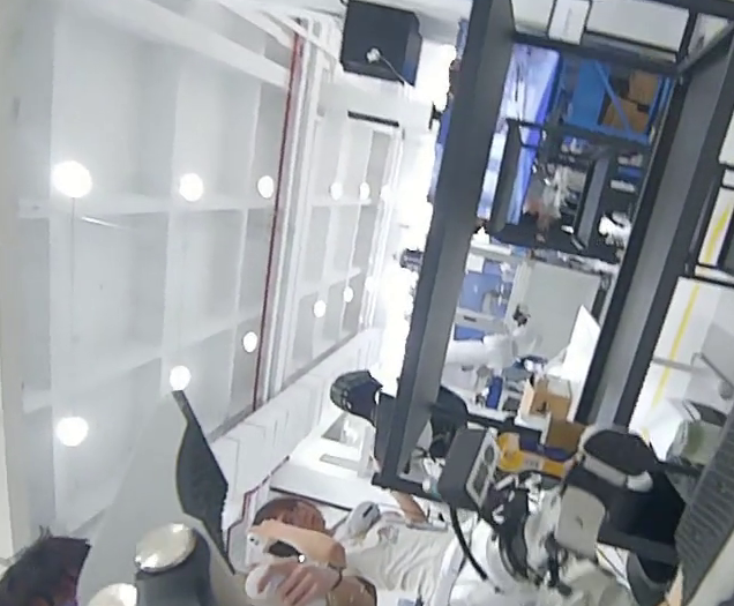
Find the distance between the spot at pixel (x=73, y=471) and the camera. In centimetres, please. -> Around 483.7cm
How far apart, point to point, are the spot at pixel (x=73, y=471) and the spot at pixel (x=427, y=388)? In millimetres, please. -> Around 4723mm
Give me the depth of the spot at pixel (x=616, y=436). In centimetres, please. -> Around 41.8cm
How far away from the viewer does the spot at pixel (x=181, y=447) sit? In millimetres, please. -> Around 106mm
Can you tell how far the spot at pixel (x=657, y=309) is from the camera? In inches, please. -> Around 28.4in
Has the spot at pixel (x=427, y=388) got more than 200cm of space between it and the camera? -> Nope
